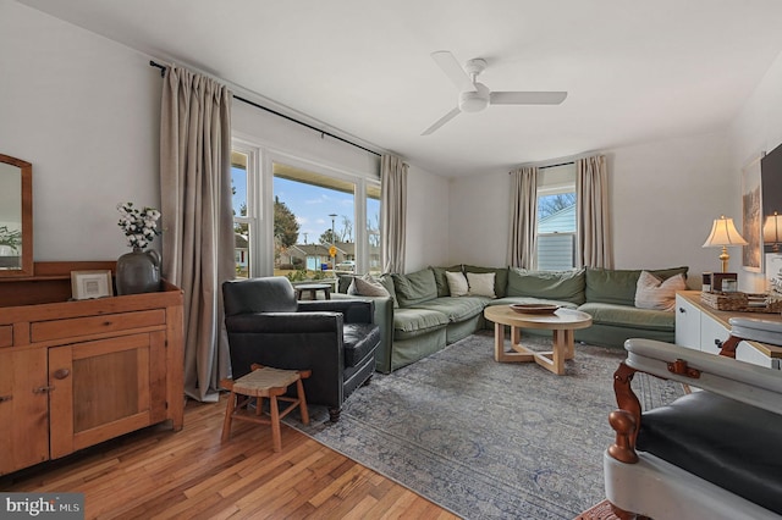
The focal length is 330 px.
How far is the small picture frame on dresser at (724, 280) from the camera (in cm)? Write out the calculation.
Edge pixels: (711, 282), (738, 282)
Real span ≈ 19.6 cm
Span in pixels = 738 - 711 = 27 px
Distance = focal length * real span / span in pixels = 330 * 19.6 / 27 = 239.6 cm
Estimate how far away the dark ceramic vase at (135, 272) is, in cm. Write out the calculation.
Edge pixels: (115, 273), (161, 273)
Real span ≈ 26.3 cm
Span in pixels = 161 - 115 = 46 px
Distance = focal length * real span / span in pixels = 330 * 26.3 / 46 = 188.7 cm
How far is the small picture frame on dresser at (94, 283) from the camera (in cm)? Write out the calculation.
Edge pixels: (71, 285), (112, 285)
Real span ≈ 23.6 cm
Span in pixels = 112 - 71 = 41 px
Distance = focal length * real span / span in pixels = 330 * 23.6 / 41 = 190.0 cm
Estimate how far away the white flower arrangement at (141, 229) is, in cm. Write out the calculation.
Edge pixels: (132, 202), (132, 250)
Real span ≈ 28.7 cm
Span in pixels = 250 - 202 = 48 px
Distance = focal length * real span / span in pixels = 330 * 28.7 / 48 = 197.3 cm
